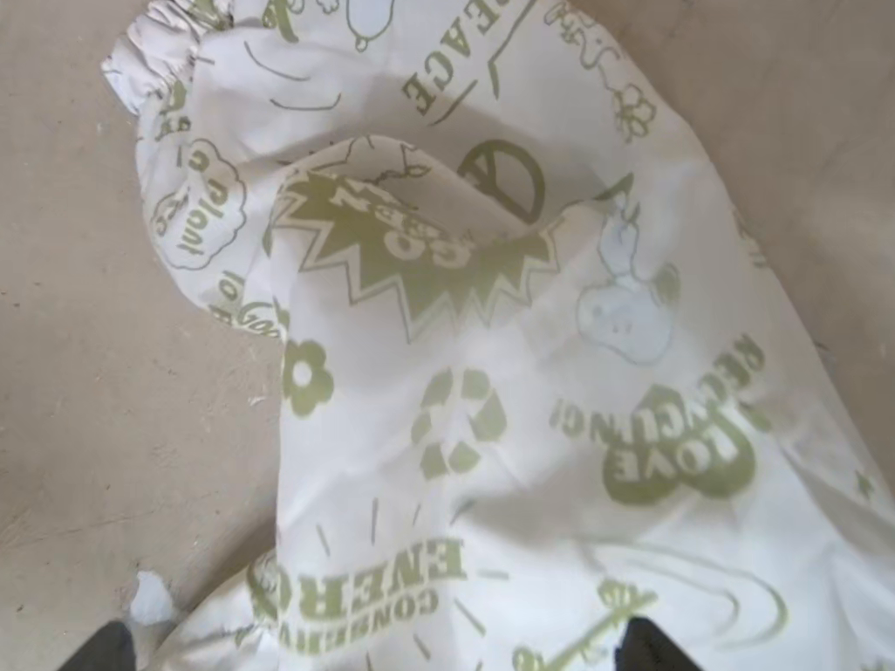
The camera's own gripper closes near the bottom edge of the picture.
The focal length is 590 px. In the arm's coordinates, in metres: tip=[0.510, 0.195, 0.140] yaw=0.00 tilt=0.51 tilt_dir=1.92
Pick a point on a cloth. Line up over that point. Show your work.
Cloth: at (366, 146)
Spot straight below the gripper: (415, 535)
Gap right in the picture ≈ -0.021 m
Gap up in the picture ≈ 0.105 m
Picture right, in the arm's axes = (cos(yaw), sin(yaw)) = (cos(0.00), sin(0.00)) = (1.000, 0.000)
Picture up, in the arm's axes = (-sin(yaw), cos(yaw)) = (0.000, 1.000)
Move = gap right × picture right + gap up × picture up = -0.021 × (1.000, 0.000) + 0.105 × (0.000, 1.000) = (-0.021, 0.105) m
Goal = tip + move = (0.510, 0.195) + (-0.021, 0.105) = (0.489, 0.300) m
Distance to move = √((-0.021)² + 0.105²) = 0.107 m
Lined up already (within 0.02 m)? 0.107 ≥ 0.02, so no
